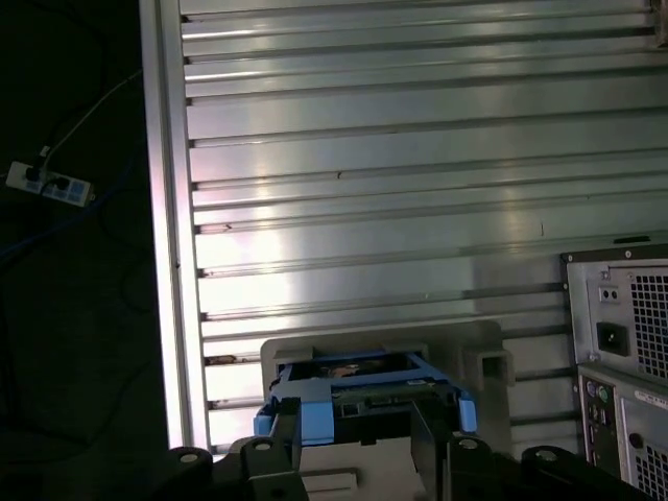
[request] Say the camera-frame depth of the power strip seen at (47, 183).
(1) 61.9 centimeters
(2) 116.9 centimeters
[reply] (2) 116.9 centimeters
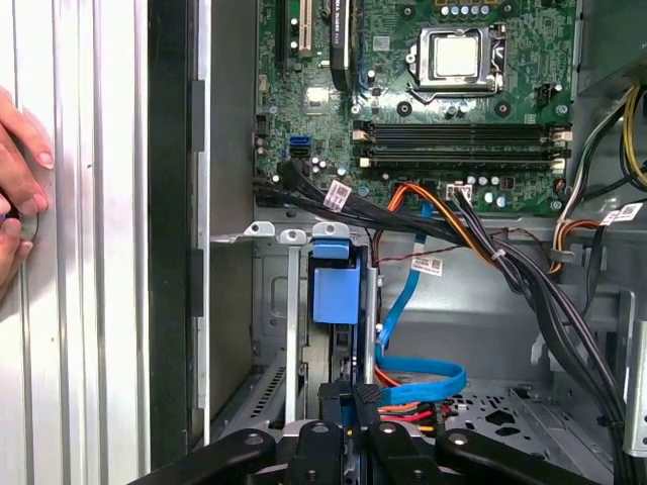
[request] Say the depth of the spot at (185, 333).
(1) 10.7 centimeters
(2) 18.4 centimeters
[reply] (2) 18.4 centimeters
